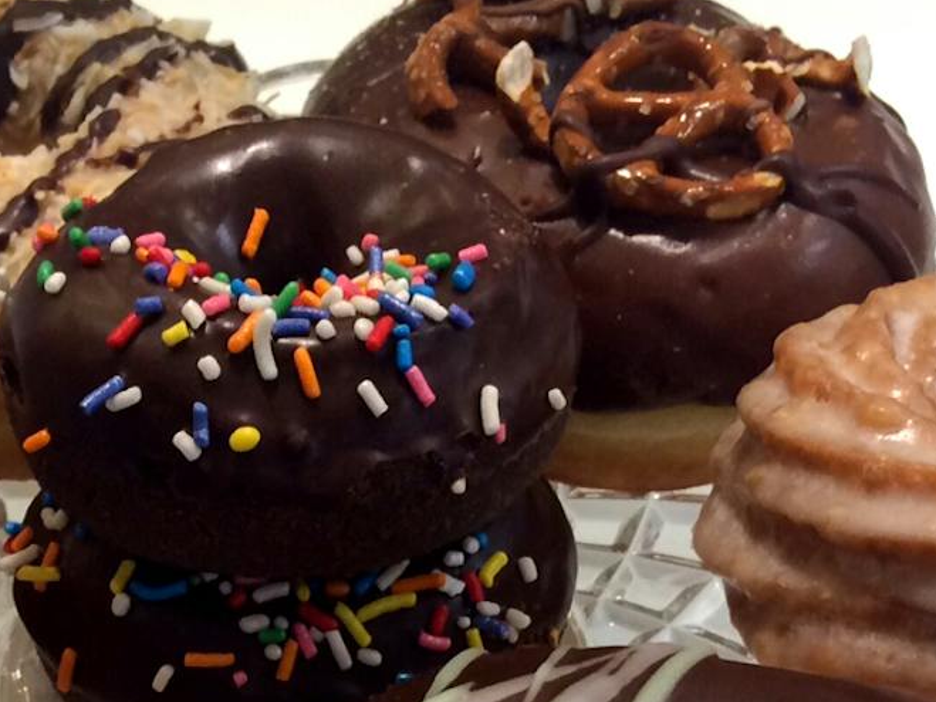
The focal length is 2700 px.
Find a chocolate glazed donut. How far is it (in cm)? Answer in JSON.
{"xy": [304, 438], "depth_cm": 33.9}
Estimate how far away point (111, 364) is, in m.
0.346
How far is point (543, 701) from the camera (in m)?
0.334
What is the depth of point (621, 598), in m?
0.458
